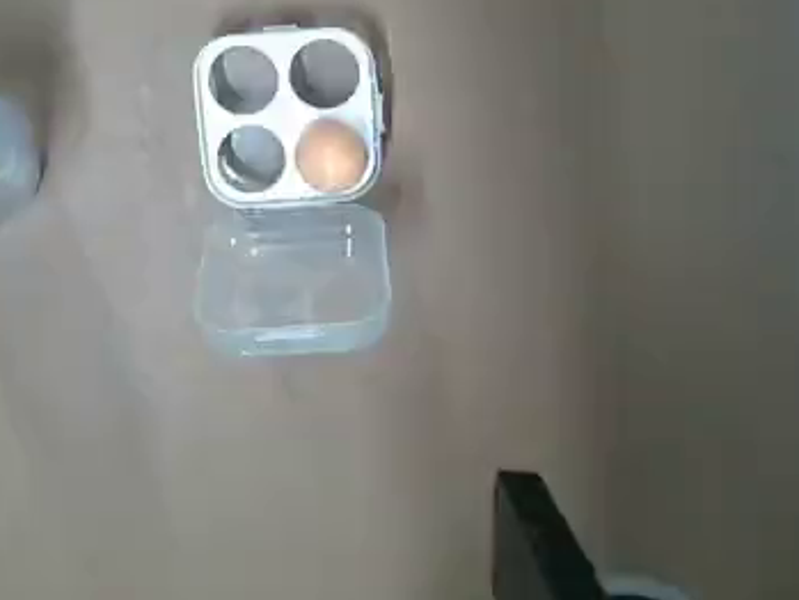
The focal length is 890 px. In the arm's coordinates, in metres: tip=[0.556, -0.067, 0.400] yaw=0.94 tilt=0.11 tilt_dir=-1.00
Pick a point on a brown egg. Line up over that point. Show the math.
Brown egg: pixel (330, 147)
Spot straight below the gripper: (308, 136)
Gap right in the picture ≈ 0.013 m
Gap up in the picture ≈ -0.006 m
Picture right, in the arm's axes = (cos(yaw), sin(yaw)) = (cos(0.94), sin(0.94)) = (0.590, 0.808)
Picture up, in the arm's axes = (-sin(yaw), cos(yaw)) = (-0.808, 0.590)
Move = gap right × picture right + gap up × picture up = 0.013 × (0.590, 0.808) + (-0.006) × (-0.808, 0.590) = (0.013, 0.007) m
Target = tip + move = (0.556, -0.067) + (0.013, 0.007) = (0.569, -0.060) m
Length of the move = √(0.013² + 0.007²) = 0.015 m
Lined up to begin with (within 0.02 m)? 0.015 < 0.02, so yes
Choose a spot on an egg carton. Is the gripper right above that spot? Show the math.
Egg carton: pixel (269, 81)
Spot straight below the gripper: (308, 136)
Gap right in the picture ≈ -0.024 m
Gap up in the picture ≈ 0.030 m
Picture right, in the arm's axes = (cos(yaw), sin(yaw)) = (cos(0.94), sin(0.94)) = (0.590, 0.808)
Picture up, in the arm's axes = (-sin(yaw), cos(yaw)) = (-0.808, 0.590)
Move = gap right × picture right + gap up × picture up = -0.024 × (0.590, 0.808) + 0.030 × (-0.808, 0.590) = (-0.038, -0.002) m
Target = tip + move = (0.556, -0.067) + (-0.038, -0.002) = (0.518, -0.069) m
Length of the move = √((-0.038)² + (-0.002)²) = 0.038 m
Lined up (within 0.02 m)? 0.038 ≥ 0.02, so no
